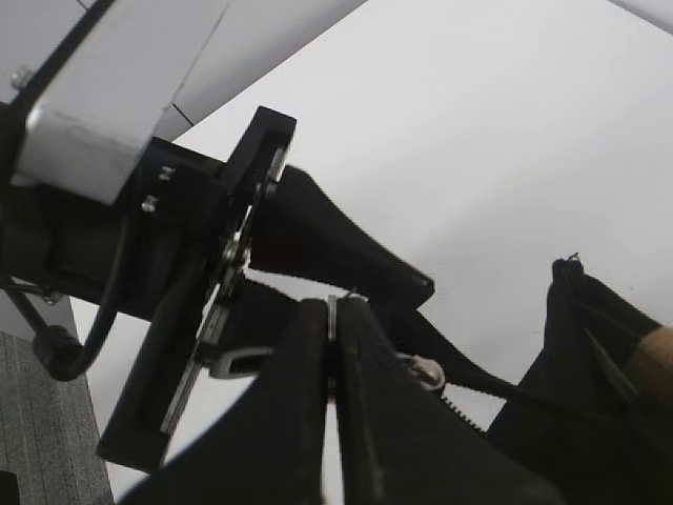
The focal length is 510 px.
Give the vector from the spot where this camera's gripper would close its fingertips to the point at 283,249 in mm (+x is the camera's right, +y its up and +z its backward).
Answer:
(-21, 19, -81)

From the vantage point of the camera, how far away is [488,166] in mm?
418

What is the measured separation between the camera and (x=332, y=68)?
21.21 inches

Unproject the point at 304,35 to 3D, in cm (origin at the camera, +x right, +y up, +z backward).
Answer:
(-4.0, 22.9, -59.9)

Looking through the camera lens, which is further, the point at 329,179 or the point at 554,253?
the point at 329,179

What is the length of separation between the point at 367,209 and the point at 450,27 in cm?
20.4

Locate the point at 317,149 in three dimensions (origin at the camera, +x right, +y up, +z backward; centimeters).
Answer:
(-2.1, 8.1, -49.8)

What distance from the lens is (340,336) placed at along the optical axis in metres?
0.100

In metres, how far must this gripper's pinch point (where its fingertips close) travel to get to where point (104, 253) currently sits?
0.089

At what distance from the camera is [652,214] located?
0.354 metres

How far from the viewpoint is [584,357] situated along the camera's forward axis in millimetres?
178

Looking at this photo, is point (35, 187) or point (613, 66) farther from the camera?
point (613, 66)

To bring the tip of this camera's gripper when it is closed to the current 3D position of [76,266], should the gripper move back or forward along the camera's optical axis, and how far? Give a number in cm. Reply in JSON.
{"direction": "forward", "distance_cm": 4.6}

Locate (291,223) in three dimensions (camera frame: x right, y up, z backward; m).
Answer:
(-0.018, 0.004, -0.196)

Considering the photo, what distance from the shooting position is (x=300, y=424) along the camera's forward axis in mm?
71

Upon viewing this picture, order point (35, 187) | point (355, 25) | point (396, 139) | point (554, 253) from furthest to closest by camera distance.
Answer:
point (355, 25), point (396, 139), point (554, 253), point (35, 187)

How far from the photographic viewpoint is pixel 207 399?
1.364 ft

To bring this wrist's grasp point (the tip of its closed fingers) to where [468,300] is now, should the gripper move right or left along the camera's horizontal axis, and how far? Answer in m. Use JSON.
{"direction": "right", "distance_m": 0.095}

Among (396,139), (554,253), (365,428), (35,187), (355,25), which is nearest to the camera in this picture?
(365,428)

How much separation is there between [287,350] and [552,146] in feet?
1.206

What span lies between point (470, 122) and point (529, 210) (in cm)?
10.1

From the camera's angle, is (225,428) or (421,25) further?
(421,25)

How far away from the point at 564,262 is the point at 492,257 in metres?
0.210

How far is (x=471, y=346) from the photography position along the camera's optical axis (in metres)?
0.360

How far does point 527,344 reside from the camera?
34.7 centimetres

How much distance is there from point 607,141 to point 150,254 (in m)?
0.351

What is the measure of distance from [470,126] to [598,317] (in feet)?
0.980
